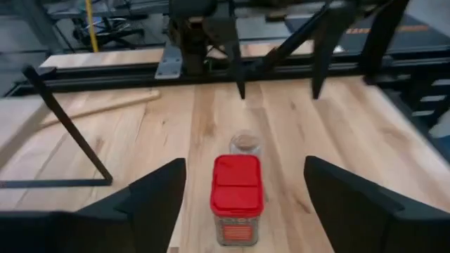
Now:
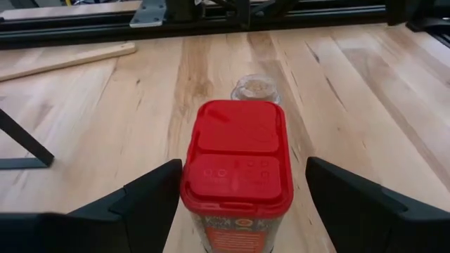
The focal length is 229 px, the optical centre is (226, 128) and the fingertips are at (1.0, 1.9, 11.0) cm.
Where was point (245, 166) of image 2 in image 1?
[240, 192]
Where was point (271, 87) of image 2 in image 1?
[255, 139]
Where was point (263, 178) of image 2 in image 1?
[249, 198]
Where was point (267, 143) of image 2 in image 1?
[251, 180]
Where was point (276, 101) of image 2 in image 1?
[257, 148]
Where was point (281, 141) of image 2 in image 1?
[258, 179]
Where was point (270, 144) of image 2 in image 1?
[253, 181]
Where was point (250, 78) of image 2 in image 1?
[242, 133]
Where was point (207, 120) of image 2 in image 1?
[220, 167]
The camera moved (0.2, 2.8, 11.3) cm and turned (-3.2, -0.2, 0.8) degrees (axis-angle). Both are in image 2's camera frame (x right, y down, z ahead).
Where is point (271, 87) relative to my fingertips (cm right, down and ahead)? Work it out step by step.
Match in image 1: (255, 139)
Lens distortion: small
With the camera's turn undone = (255, 139) rotated by (3.2, 0.2, -0.8) degrees = (256, 126)
Shift in y = 126 - 87 = 39 px
Pixels from centre = 126 - 128 = -2 px
Depth = (focal length * move down - pixels from centre * move ahead) / shift = (229 * 2.8 - (-2) * 11.3) / 39 = (641.2 - (-22.6)) / 39 = 663.8 / 39 = 17.0 cm
Right of the camera = (x - centre x) * depth / focal length = (271 - 226) * 17.0 / 229 = 3.3 cm
Down from the camera = (y - centre y) * depth / focal length = (87 - 128) * 17.0 / 229 = -3.0 cm
From the fingertips = (right, down, depth) - fingertips = (3.3, -3.0, 17.0) - (1.0, 1.9, 11.0) = (2.3, -4.9, 6.0) cm
If I closed now, would that point be between the fingertips? no
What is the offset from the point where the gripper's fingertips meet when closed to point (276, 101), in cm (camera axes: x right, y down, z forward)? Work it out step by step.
Match in image 1: (257, 148)
Lens distortion: small
With the camera's turn undone = (257, 148) rotated by (3.2, 0.2, -0.8) degrees = (258, 135)
Shift in y = 135 - 101 = 34 px
Pixels from centre = 135 - 128 = 7 px
Depth = (focal length * move down - pixels from centre * move ahead) / shift = (229 * 2.8 - 7 * 11.3) / 34 = (641.2 - 79.1) / 34 = 562.1 / 34 = 16.5 cm
Right of the camera = (x - centre x) * depth / focal length = (276 - 226) * 16.5 / 229 = 3.6 cm
Down from the camera = (y - centre y) * depth / focal length = (101 - 128) * 16.5 / 229 = -1.9 cm
From the fingertips = (right, down, depth) - fingertips = (3.6, -1.9, 16.5) - (1.0, 1.9, 11.0) = (2.6, -3.8, 5.5) cm
If I closed now, would that point be between the fingertips? no
